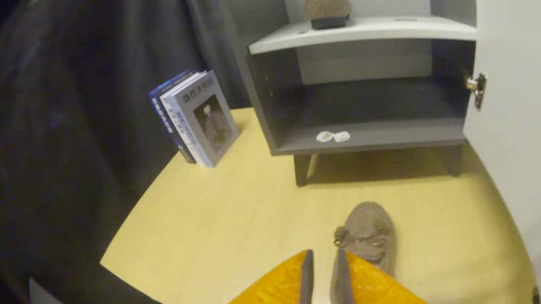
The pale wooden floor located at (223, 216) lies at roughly 0.222 m from the camera.
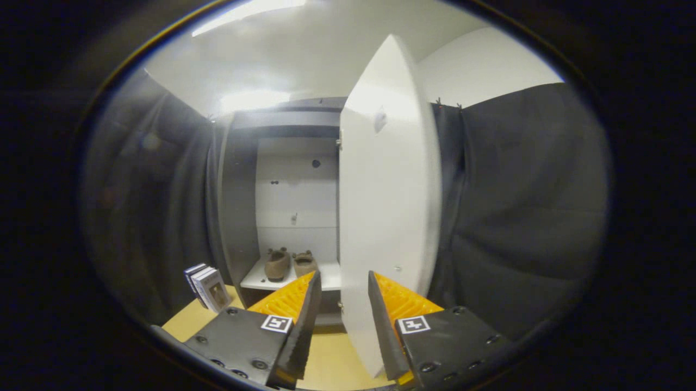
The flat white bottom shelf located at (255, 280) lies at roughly 0.479 m from the camera.
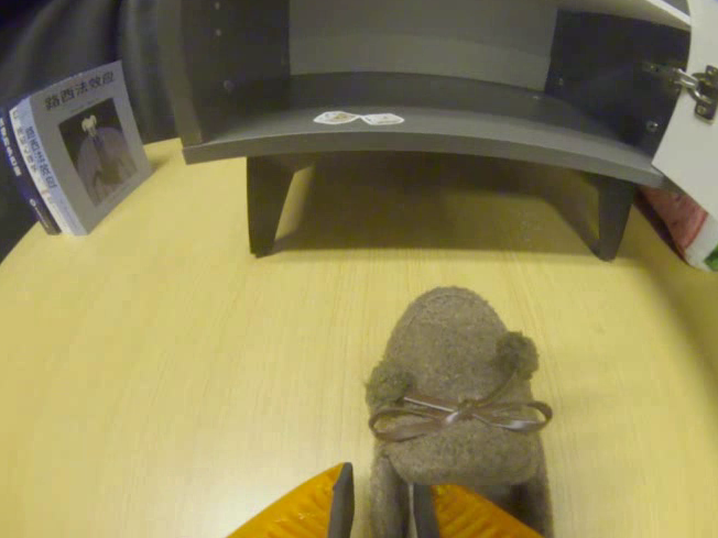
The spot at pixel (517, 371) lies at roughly 0.062 m from the camera.
